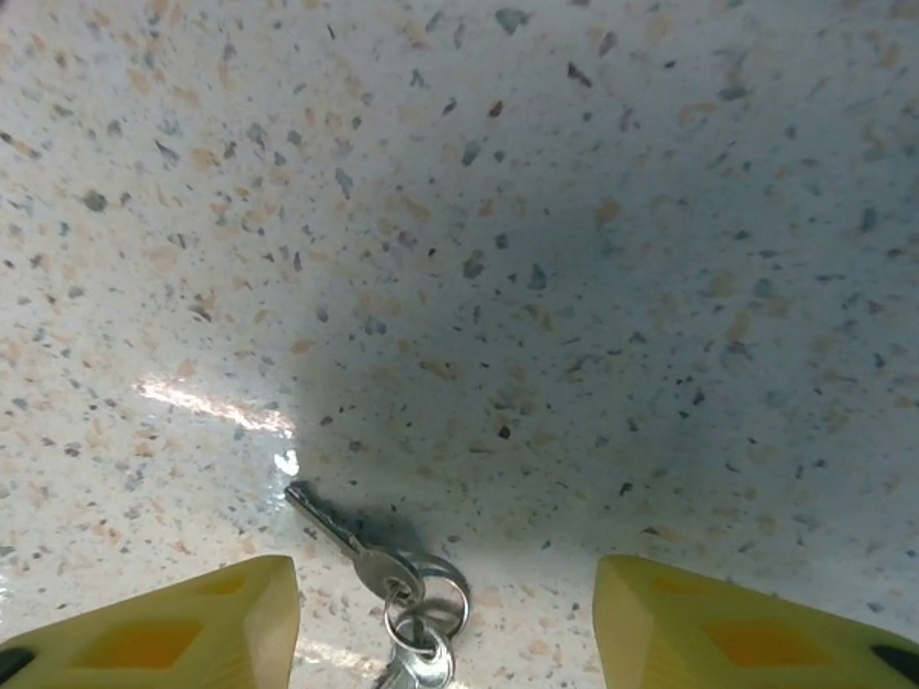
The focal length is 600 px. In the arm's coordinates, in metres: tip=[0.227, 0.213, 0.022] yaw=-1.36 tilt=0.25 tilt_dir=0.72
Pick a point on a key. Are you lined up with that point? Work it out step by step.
Key: at (345, 533)
Going straight down, the gripper lands at: (453, 541)
Error right in the picture ≈ -0.019 m
Error up in the picture ≈ 0.001 m
Picture right, in the arm's axes = (cos(yaw), sin(yaw)) = (cos(-1.36), sin(-1.36)) = (0.209, -0.978)
Picture up, in the arm's axes = (-sin(yaw), cos(yaw)) = (0.978, 0.209)
Move = error right × picture right + error up × picture up = -0.019 × (0.209, -0.978) + 0.001 × (0.978, 0.209) = (-0.003, 0.019) m
Goal = tip + move = (0.227, 0.213) + (-0.003, 0.019) = (0.224, 0.232) m
Distance to move = √((-0.003)² + 0.019²) = 0.019 m
Lined up (within 0.02 m)? 0.019 < 0.02, so yes
